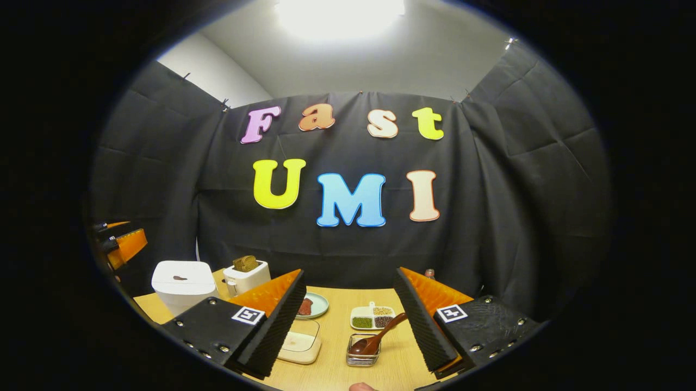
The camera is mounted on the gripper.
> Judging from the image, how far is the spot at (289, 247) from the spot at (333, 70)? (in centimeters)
298.4 cm.
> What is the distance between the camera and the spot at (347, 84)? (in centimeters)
242.2 cm.
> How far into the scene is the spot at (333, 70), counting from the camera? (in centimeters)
213.3 cm.
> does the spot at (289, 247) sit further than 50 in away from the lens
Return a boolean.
False
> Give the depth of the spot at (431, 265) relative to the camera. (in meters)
0.806 m.
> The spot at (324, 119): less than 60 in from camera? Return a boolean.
True
